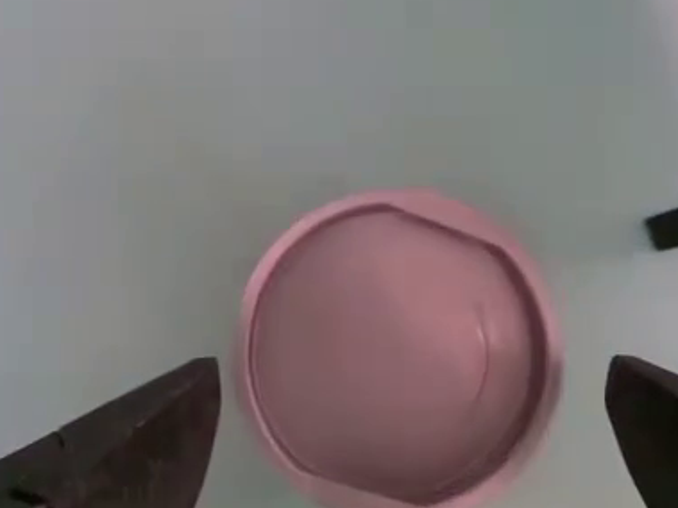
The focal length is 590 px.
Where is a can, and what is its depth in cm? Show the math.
Location: (398, 351)
Endpoints: (238, 355), (562, 355)
Apparent span = 562 - 238 = 324 px
Real span ≈ 6.4 cm
Distance from the camera = focal length * real span / apparent span = 590 * 6.4 / 324 = 11.7 cm
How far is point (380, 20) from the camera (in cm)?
17.9
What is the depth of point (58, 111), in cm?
17.0
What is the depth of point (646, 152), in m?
0.184
